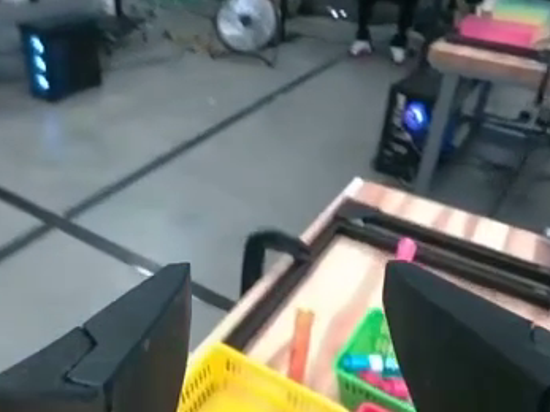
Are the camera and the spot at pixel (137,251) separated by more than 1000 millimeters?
yes

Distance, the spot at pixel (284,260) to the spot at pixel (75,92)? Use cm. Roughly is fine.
319 centimeters

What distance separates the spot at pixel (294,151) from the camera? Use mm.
2953 millimeters

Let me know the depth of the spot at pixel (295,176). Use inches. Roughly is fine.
106 inches

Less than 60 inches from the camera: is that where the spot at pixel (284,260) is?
yes

